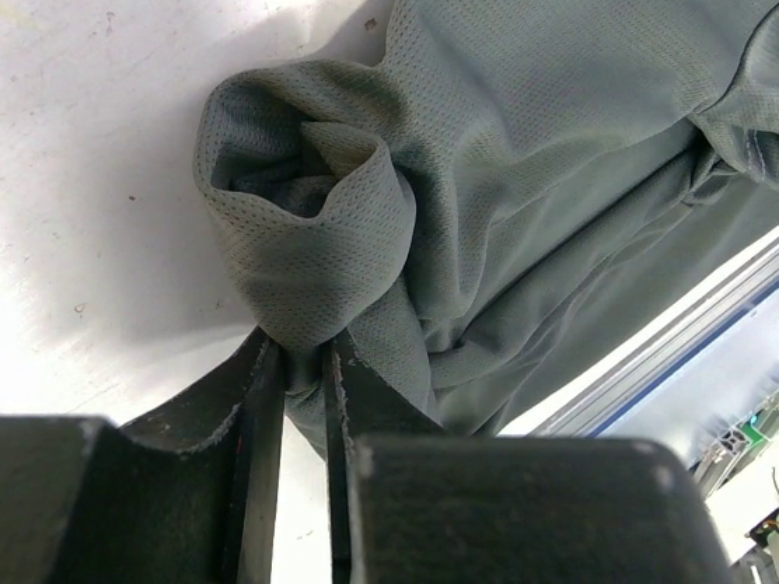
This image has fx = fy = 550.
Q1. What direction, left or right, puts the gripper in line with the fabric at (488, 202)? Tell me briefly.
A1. The answer is right.

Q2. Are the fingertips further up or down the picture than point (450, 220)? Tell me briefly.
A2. In the picture, the fingertips appear further down.

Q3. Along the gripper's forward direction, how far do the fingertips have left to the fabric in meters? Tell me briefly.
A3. Looks like 0.033 meters.

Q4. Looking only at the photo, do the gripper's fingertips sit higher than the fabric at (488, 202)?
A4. No.

